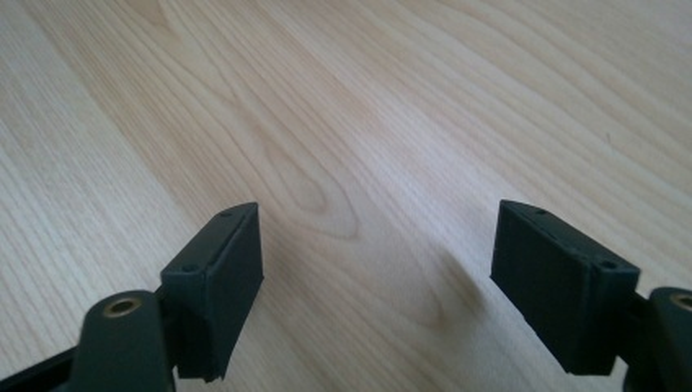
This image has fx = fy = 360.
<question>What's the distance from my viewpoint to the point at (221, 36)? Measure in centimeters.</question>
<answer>14.6 centimeters</answer>
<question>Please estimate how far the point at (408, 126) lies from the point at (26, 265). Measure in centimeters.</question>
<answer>13.0 centimeters</answer>
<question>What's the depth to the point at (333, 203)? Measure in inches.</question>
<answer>4.7 inches</answer>
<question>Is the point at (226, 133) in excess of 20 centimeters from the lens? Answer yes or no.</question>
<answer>no</answer>
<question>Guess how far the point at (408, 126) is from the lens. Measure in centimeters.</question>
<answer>13.3 centimeters</answer>
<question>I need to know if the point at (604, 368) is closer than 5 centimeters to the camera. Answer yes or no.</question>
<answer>no</answer>
